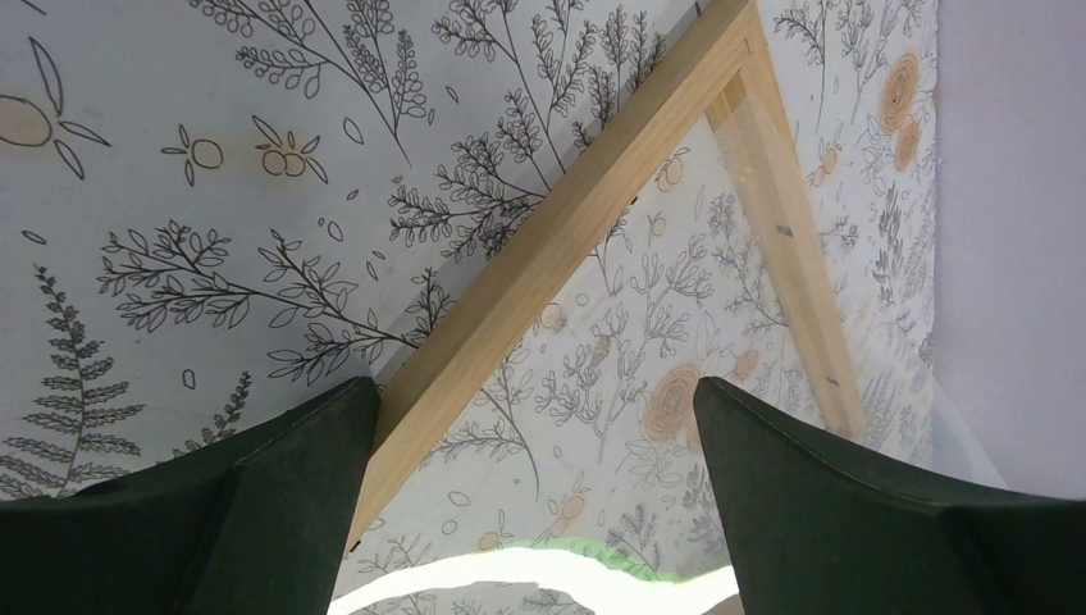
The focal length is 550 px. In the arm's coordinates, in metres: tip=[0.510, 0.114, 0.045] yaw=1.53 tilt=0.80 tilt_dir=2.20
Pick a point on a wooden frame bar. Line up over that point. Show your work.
Wooden frame bar: pixel (564, 224)
Where the gripper would land: (497, 356)
Gap right in the image ≈ 0.023 m
Gap up in the image ≈ 0.036 m
Image right, in the arm's axes = (cos(yaw), sin(yaw)) = (cos(1.53), sin(1.53)) = (0.041, 0.999)
Image up, in the arm's axes = (-sin(yaw), cos(yaw)) = (-0.999, 0.041)
Move = gap right × image right + gap up × image up = 0.023 × (0.041, 0.999) + 0.036 × (-0.999, 0.041) = (-0.035, 0.024) m
Goal = tip + move = (0.510, 0.114) + (-0.035, 0.024) = (0.475, 0.138) m
Length of the move = √((-0.035)² + 0.024²) = 0.042 m
Lined up to begin with (within 0.02 m)? 0.042 ≥ 0.02, so no
